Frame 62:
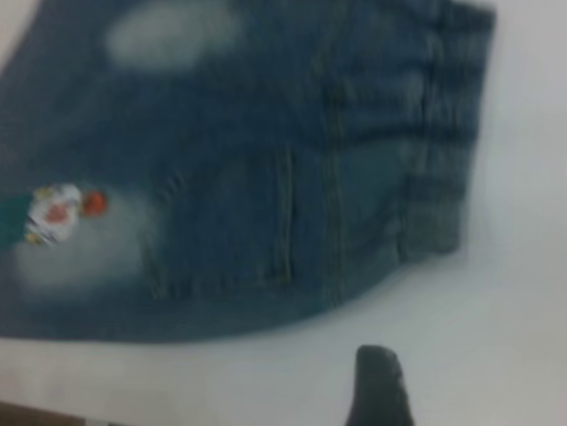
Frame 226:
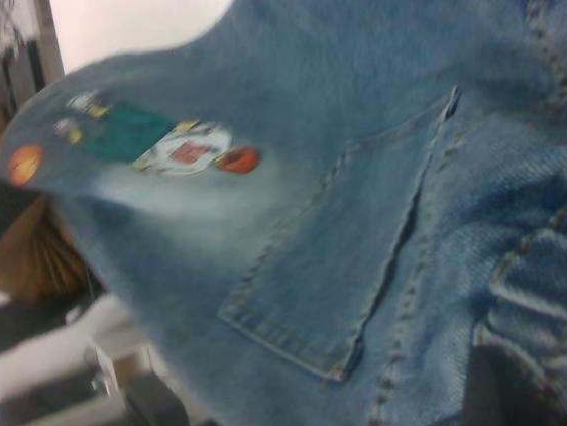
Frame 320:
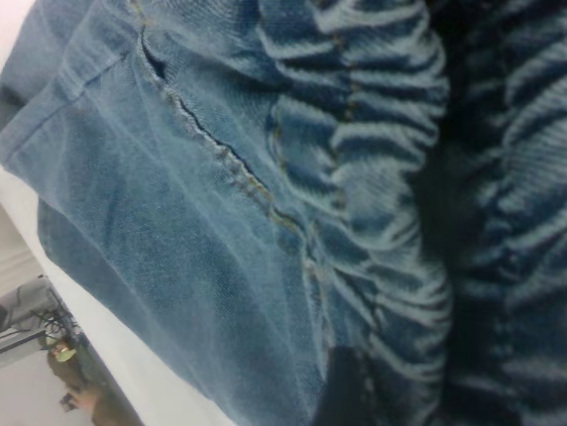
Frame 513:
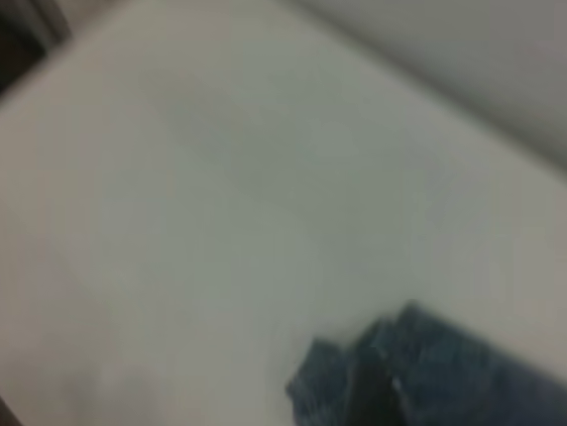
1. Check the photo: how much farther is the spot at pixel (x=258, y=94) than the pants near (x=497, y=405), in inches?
8.3
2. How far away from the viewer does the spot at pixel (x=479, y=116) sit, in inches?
29.0
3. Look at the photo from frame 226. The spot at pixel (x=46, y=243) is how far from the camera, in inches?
85.4
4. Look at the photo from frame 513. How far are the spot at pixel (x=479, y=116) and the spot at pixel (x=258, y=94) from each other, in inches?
10.8
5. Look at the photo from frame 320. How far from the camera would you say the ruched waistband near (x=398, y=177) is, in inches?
4.7
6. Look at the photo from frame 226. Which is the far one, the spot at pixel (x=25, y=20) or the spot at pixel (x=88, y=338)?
spot at pixel (x=88, y=338)
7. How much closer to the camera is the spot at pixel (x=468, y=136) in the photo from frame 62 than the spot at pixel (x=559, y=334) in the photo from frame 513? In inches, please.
6.6
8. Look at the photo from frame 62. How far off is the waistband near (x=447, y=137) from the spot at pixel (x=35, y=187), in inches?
14.3
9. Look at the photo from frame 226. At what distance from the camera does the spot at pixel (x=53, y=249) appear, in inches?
86.8
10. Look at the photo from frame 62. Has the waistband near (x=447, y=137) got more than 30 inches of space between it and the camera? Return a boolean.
false
